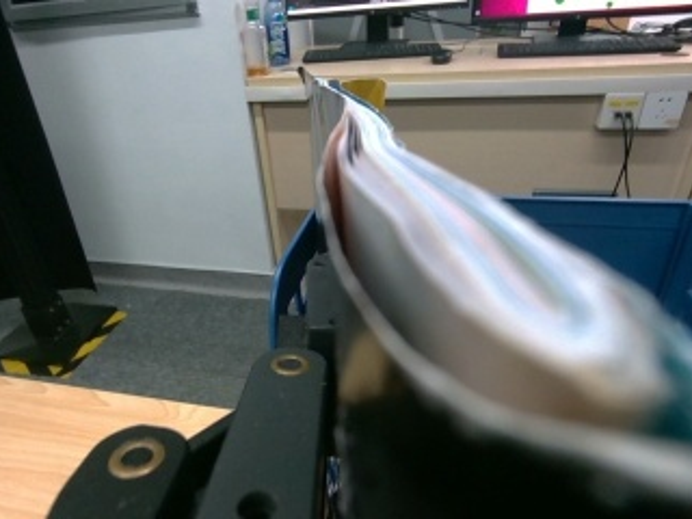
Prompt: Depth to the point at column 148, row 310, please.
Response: 164.6 cm

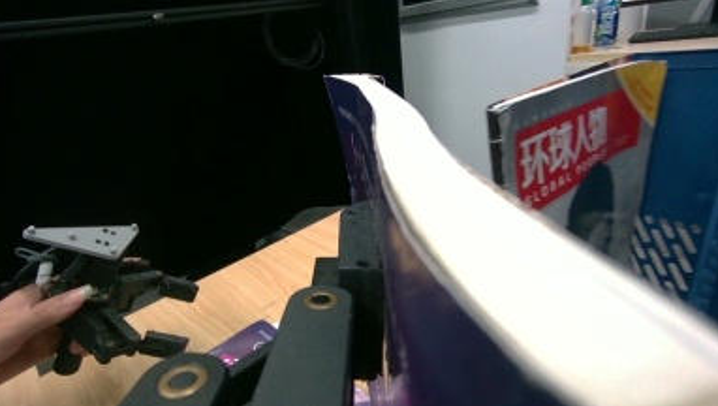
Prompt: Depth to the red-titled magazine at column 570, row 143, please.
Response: 25.1 cm

